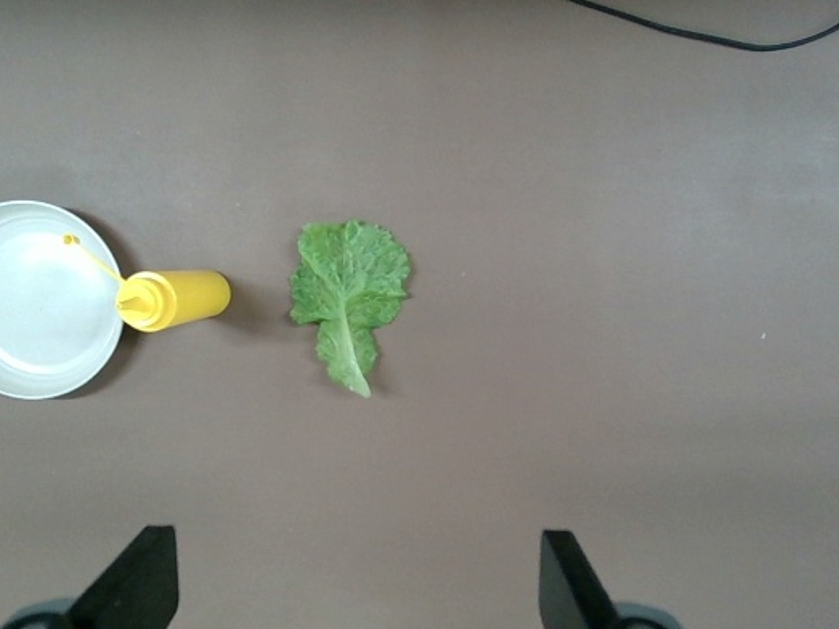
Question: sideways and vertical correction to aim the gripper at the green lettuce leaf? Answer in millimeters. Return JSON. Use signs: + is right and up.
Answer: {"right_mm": -39, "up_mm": 46}

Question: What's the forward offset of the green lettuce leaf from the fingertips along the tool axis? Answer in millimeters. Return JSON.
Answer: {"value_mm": 444}

